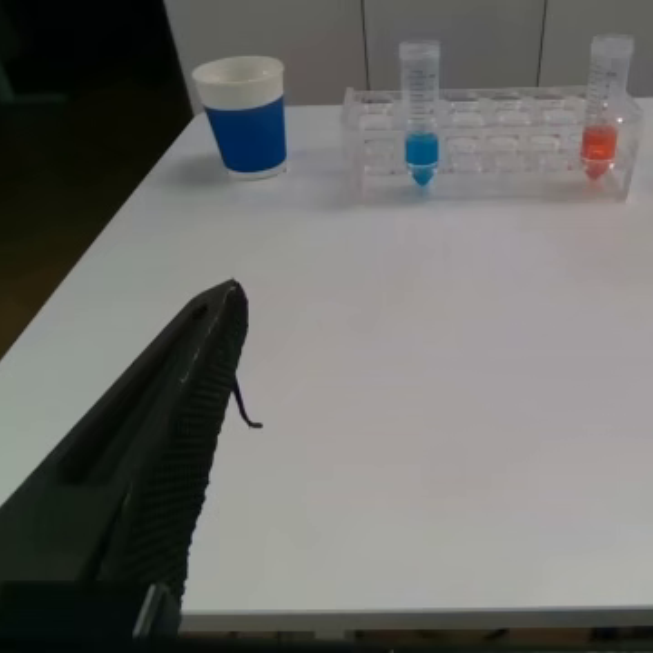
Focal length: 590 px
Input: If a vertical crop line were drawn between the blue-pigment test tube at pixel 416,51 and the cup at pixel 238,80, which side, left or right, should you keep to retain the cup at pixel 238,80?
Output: Left.
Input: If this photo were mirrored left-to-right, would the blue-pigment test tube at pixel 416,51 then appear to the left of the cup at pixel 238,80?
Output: Yes.
